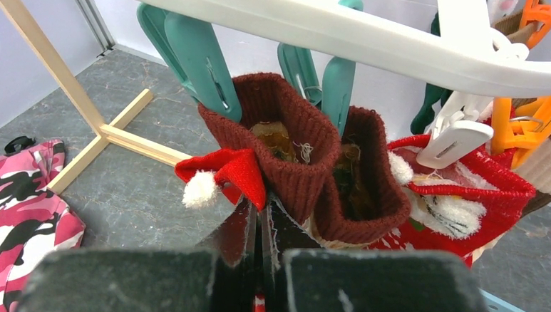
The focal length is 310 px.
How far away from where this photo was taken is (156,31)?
0.368ft

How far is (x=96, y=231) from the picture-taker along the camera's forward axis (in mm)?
476

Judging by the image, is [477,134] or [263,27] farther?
[477,134]

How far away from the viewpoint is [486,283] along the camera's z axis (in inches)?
16.09

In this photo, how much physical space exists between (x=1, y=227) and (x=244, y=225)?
534 millimetres

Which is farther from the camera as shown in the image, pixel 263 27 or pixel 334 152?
pixel 334 152

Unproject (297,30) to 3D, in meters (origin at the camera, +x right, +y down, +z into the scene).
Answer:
(0.006, -0.036, 0.090)

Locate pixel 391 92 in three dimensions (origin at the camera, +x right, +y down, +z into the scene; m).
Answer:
(0.188, -0.103, 0.507)

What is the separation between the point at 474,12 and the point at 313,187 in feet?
0.290

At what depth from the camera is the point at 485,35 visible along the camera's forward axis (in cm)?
11.2

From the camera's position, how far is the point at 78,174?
0.545m

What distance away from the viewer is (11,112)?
66.4cm

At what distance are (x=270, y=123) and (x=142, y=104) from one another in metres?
0.581

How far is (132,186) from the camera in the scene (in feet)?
1.728

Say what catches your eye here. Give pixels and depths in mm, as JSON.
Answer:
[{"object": "red sock", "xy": [237, 172], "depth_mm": 115}]

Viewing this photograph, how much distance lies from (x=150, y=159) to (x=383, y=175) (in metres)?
0.510

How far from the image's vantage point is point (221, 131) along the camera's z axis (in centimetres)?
13.1

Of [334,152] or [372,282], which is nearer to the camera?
[372,282]
